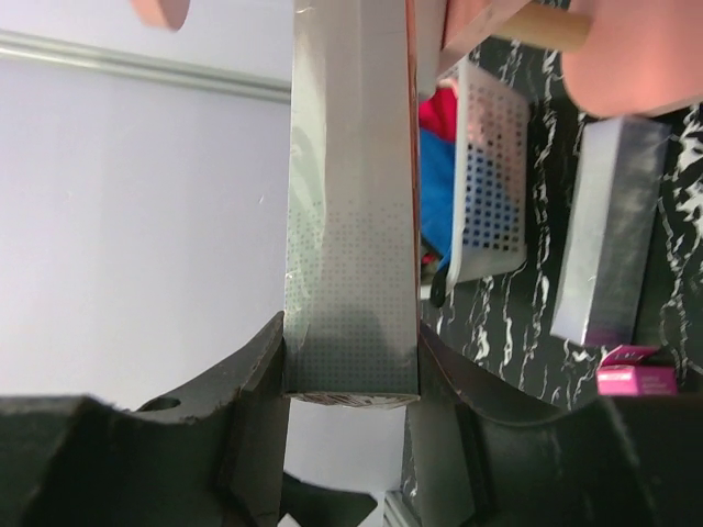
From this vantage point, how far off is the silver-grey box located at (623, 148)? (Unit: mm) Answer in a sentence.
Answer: The distance from the camera to the silver-grey box located at (623, 148) is 303 mm.
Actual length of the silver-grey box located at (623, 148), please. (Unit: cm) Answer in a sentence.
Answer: At its longest, the silver-grey box located at (623, 148) measures roughly 16.7 cm.
